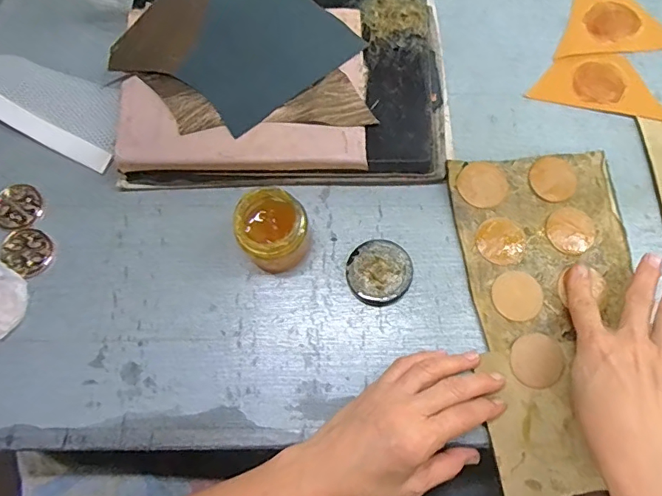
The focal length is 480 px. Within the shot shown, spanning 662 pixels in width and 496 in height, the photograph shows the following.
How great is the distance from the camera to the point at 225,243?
1.462ft

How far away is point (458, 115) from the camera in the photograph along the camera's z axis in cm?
47.2

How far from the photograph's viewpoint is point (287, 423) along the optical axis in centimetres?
39.7

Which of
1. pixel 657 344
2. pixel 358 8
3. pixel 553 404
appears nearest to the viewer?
pixel 657 344

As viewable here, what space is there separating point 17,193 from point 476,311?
43.6 cm

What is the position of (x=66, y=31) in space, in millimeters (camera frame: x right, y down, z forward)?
(-272, -225, 521)

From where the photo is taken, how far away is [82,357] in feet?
1.383

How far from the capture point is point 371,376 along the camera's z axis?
402 millimetres

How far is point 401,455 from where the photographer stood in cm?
33.1

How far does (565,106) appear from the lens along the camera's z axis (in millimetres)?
471

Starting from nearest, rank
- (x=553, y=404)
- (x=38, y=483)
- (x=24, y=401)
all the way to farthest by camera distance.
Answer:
(x=553, y=404), (x=24, y=401), (x=38, y=483)

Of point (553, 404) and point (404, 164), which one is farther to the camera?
point (404, 164)

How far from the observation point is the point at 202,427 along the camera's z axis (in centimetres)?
40.0

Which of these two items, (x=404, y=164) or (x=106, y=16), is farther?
(x=106, y=16)

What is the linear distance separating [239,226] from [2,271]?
22.0 centimetres

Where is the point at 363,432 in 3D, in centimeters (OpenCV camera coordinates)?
(2.4, 13.6, 35.0)

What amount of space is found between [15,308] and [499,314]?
1.363 ft

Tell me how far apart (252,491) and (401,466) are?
0.359 ft

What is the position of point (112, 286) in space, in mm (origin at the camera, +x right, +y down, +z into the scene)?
(-193, 35, 443)

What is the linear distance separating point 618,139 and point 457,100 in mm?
166

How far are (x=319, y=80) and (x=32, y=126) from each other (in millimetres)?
277

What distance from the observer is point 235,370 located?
41.3cm

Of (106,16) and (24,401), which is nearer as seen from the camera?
(24,401)
